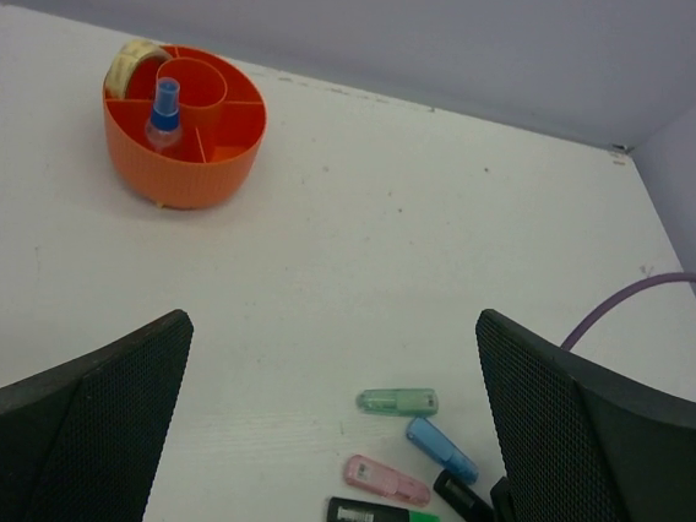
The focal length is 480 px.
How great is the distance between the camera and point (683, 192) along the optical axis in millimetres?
834

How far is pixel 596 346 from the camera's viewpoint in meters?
0.629

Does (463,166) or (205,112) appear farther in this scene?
(463,166)

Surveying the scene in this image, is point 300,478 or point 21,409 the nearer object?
point 21,409

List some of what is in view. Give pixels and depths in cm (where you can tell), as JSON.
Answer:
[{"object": "beige rubber band", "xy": [132, 58]}, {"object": "blue-capped bottle", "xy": [166, 110], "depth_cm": 38.3}]

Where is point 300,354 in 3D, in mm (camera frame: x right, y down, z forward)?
(-47, 93, 474)

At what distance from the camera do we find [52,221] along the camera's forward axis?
1.468 feet

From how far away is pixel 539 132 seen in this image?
86.1cm

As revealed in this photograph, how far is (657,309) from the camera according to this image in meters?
0.710

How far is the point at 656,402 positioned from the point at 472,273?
1.773ft

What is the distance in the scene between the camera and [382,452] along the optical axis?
18.03 inches

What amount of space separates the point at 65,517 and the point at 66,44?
609mm

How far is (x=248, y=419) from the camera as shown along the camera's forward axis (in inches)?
16.86

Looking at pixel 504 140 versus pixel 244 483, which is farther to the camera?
pixel 504 140

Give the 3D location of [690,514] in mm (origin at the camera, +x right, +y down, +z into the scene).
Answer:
(46, 34, 63)

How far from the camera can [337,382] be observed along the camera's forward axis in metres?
0.475

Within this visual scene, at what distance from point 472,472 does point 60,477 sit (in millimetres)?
455

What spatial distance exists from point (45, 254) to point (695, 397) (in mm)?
816
